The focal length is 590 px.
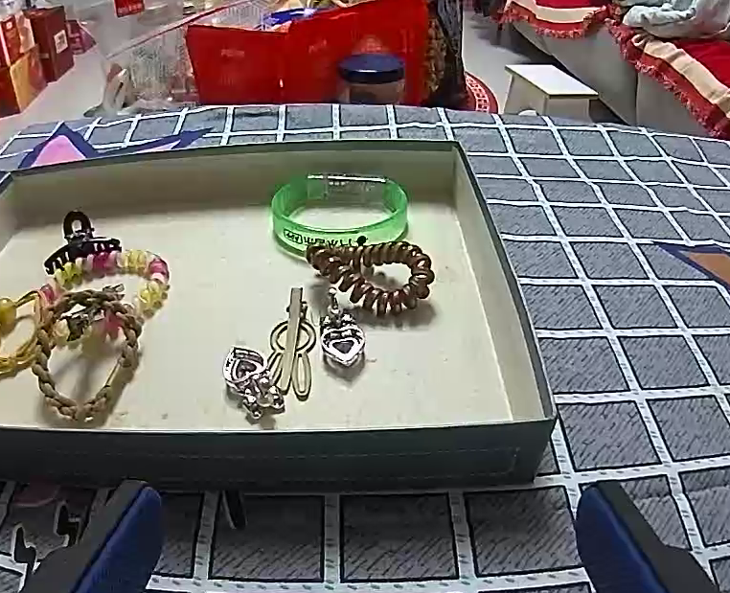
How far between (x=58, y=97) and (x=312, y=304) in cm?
256.9

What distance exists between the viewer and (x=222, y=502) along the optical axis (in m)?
0.193

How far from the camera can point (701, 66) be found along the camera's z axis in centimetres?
110.5

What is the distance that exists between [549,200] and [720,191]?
6.02 inches

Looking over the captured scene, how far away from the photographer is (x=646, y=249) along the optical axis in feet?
1.031

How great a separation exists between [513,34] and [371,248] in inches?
113.20

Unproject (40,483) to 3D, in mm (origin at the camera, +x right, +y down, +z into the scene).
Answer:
(-125, 70, 193)

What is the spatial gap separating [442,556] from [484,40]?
2.926 meters

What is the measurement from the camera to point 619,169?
401 millimetres

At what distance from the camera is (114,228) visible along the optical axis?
327mm

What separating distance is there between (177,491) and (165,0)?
0.915m

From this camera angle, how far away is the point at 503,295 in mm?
245

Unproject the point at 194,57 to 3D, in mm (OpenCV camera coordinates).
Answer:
(-235, -336, 752)

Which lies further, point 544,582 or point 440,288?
point 440,288

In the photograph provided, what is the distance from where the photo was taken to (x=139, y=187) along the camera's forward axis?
0.339m

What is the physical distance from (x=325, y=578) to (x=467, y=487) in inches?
2.33

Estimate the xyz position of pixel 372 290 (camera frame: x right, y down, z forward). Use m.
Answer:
(0.003, -0.003, 0.258)

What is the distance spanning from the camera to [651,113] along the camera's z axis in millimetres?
1346

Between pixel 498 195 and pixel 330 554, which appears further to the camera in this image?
pixel 498 195

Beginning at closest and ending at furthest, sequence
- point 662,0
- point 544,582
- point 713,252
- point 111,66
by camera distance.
point 544,582, point 713,252, point 111,66, point 662,0

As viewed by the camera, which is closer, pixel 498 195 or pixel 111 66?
pixel 498 195

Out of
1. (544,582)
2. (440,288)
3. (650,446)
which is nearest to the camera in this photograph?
(544,582)

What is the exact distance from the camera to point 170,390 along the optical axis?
0.229 metres
